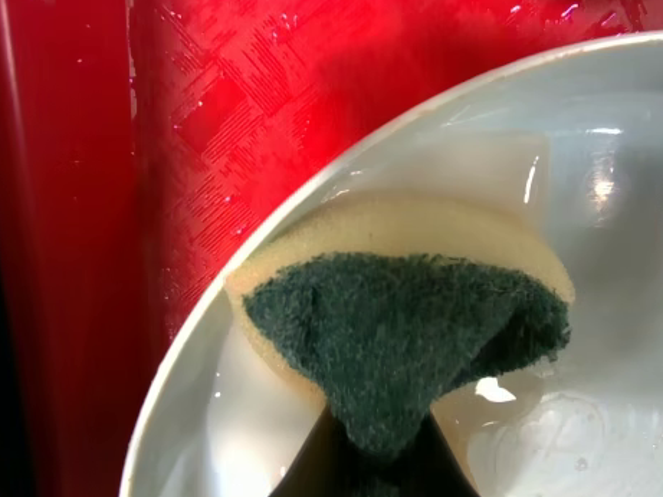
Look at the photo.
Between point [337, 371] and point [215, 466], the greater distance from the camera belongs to point [215, 466].
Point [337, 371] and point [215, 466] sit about 4.1 cm from each other.
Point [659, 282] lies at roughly 9.3 cm from the camera.
